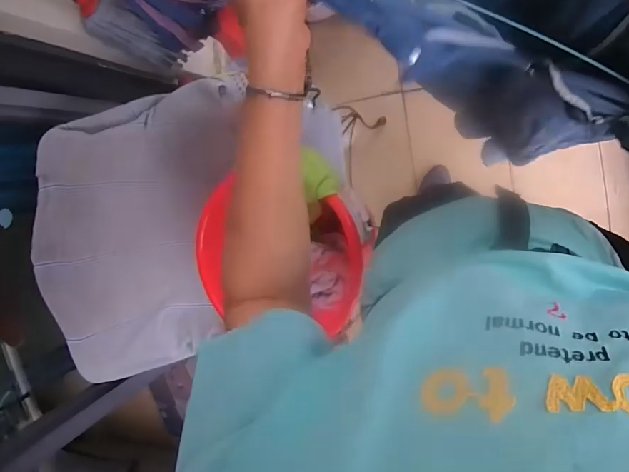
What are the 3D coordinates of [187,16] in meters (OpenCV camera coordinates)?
(-0.347, -0.501, 0.948)

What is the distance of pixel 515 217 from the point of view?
0.384 meters

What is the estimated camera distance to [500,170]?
1.325m

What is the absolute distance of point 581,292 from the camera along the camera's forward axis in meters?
0.267

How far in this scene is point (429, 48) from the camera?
338 millimetres

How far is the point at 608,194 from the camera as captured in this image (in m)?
1.189

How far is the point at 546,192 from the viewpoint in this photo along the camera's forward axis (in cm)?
125.8

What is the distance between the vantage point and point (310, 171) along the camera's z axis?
70.5 centimetres

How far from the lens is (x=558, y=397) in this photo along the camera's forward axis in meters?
0.177

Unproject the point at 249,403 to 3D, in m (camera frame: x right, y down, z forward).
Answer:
(-0.043, 0.093, 0.239)

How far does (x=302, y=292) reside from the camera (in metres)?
0.388
